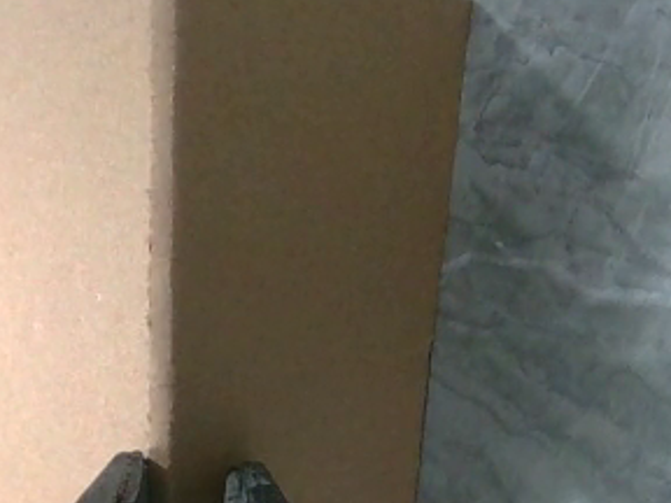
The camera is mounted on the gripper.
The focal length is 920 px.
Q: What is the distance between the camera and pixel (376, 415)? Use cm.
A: 16.6 centimeters.
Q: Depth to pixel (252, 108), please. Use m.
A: 0.133 meters.
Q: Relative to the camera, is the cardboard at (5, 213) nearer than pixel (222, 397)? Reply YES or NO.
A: NO.
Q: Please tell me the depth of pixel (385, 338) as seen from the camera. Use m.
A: 0.163 meters.
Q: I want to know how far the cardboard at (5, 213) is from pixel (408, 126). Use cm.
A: 7.8 centimeters.
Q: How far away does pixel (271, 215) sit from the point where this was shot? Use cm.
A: 13.9 centimeters.
